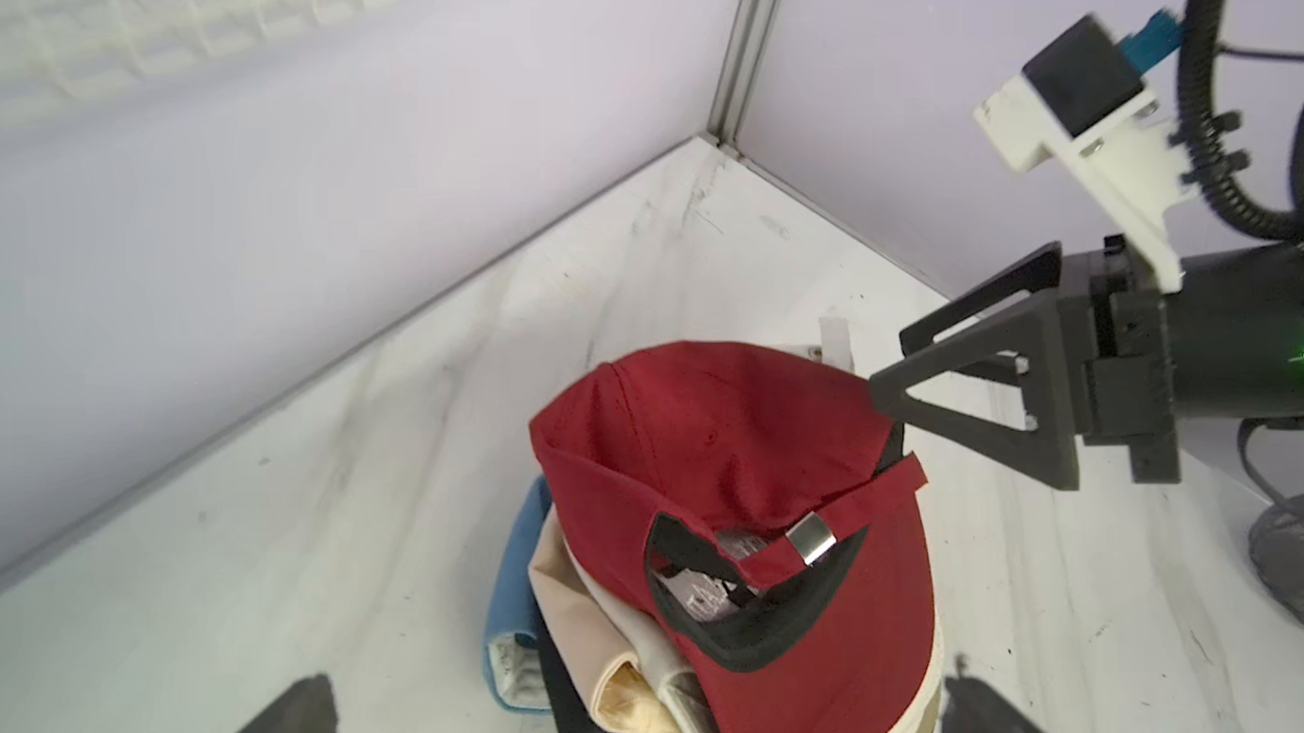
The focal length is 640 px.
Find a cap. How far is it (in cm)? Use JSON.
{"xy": [708, 451], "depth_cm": 33.9}
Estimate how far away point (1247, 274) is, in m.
0.21
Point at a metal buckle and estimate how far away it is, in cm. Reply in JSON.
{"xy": [809, 538], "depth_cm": 32.1}
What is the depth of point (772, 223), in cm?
65.0
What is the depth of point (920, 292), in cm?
62.7
